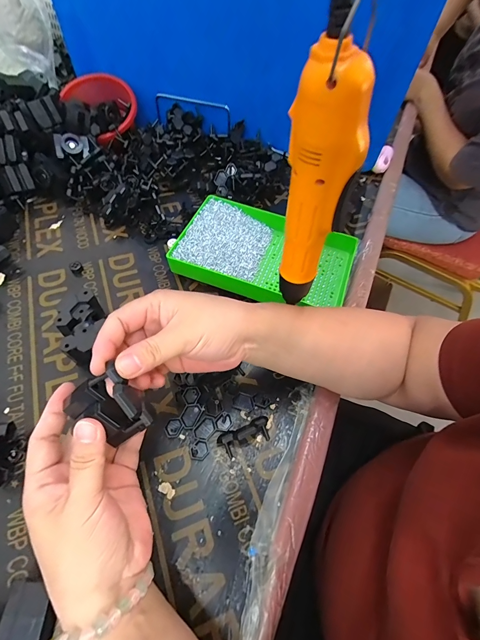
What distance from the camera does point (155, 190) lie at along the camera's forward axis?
20.86 inches

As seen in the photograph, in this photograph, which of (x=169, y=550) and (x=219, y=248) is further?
(x=219, y=248)

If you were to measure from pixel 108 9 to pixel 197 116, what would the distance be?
0.670ft

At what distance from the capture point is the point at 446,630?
18.9cm

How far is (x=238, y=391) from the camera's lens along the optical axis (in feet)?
1.206

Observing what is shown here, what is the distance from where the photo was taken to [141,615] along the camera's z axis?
0.206 m

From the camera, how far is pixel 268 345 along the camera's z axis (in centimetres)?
27.9

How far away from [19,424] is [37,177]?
39.2 centimetres

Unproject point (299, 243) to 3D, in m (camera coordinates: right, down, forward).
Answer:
(0.045, -0.058, 0.236)

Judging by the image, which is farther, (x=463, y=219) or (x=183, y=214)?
(x=463, y=219)

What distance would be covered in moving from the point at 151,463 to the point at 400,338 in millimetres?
297

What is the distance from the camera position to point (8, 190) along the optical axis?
49.0 cm

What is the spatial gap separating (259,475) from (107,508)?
0.530 feet

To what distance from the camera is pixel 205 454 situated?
1.083 ft

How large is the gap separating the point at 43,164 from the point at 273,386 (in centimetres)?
50.3

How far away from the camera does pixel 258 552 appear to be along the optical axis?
28.7 cm

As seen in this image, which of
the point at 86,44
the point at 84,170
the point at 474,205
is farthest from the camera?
the point at 474,205

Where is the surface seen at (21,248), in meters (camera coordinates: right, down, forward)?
(-0.333, -0.109, 0.471)

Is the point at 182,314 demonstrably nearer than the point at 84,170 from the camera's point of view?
Yes

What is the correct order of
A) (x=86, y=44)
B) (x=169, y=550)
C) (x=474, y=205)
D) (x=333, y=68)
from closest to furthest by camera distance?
1. (x=333, y=68)
2. (x=169, y=550)
3. (x=86, y=44)
4. (x=474, y=205)

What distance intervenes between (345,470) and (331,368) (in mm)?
227

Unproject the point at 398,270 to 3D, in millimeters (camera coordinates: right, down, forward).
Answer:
(530, -166, 1034)

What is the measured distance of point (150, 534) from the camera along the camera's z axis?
23.2 centimetres
